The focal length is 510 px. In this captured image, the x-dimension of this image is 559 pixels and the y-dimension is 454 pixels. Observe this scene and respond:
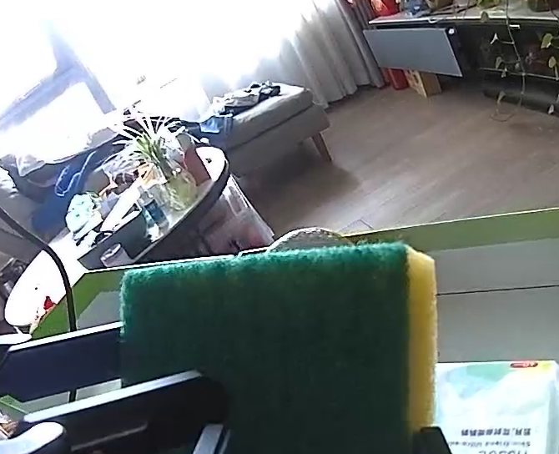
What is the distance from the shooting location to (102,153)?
5.791ft

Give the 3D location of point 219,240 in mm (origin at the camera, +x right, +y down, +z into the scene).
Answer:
(-149, 33, 1282)

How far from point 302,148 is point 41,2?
156.1 centimetres

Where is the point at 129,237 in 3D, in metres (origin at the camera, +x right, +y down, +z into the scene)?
(-0.336, 0.016, 1.120)

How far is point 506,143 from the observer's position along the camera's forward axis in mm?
1621

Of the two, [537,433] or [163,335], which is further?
[537,433]

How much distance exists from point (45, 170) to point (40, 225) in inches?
8.00

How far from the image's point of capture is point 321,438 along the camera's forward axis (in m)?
0.11

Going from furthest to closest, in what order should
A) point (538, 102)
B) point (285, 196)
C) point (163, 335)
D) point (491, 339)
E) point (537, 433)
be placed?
1. point (285, 196)
2. point (538, 102)
3. point (491, 339)
4. point (537, 433)
5. point (163, 335)

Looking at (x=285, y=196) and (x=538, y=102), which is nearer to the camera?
(x=538, y=102)

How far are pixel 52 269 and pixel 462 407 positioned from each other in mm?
1346

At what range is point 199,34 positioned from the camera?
8.282 ft

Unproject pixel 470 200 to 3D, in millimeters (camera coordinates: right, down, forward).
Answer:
(560, -89, 1448)

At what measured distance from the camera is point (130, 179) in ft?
4.69

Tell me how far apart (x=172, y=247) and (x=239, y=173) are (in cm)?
89.5

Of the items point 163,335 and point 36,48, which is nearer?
point 163,335

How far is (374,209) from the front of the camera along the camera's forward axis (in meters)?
1.67

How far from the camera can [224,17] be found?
251.4 centimetres

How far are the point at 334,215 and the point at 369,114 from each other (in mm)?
885

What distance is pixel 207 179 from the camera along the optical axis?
1.27 m

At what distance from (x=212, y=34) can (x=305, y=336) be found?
2655mm

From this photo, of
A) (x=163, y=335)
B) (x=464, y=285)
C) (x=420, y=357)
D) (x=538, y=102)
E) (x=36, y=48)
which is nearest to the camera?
(x=420, y=357)

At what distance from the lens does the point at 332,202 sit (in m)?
1.85
